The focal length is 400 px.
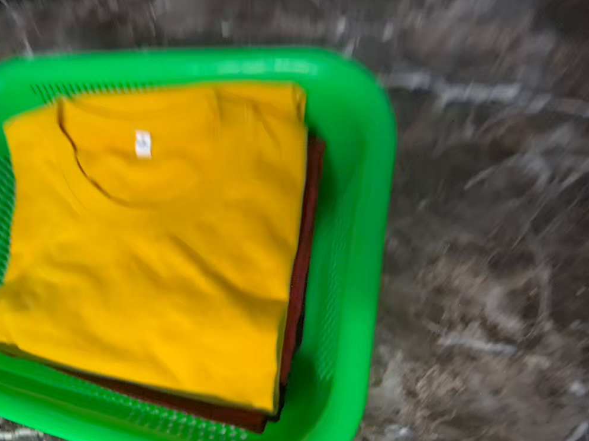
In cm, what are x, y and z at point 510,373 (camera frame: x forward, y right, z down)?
(29.4, 14.1, 9.8)

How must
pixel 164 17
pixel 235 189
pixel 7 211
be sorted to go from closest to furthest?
1. pixel 235 189
2. pixel 7 211
3. pixel 164 17

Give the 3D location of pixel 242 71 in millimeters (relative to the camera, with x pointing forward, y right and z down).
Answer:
(287, -39, -97)

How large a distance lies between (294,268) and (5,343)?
229 millimetres

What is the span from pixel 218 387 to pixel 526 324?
0.213m

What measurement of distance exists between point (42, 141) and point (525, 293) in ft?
1.255

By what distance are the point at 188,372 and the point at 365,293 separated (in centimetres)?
12.0

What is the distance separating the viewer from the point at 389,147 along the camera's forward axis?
25.3cm

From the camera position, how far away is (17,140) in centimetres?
31.2

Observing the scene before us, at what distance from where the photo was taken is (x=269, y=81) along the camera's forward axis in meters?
0.291

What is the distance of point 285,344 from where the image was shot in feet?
0.832

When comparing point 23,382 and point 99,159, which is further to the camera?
point 99,159

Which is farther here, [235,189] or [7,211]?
[7,211]

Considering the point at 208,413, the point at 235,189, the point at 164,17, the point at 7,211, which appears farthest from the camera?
the point at 164,17

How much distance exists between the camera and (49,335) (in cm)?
25.9

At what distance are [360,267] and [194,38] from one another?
31.1 cm

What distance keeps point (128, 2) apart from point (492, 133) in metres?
0.393

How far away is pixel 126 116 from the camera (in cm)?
30.0

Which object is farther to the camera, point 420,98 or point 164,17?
point 164,17

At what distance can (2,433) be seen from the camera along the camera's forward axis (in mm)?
310

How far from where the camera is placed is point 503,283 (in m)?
0.312

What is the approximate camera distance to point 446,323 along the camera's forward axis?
30.7cm

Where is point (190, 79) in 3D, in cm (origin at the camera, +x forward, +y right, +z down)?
(29.8, -8.0, -9.8)
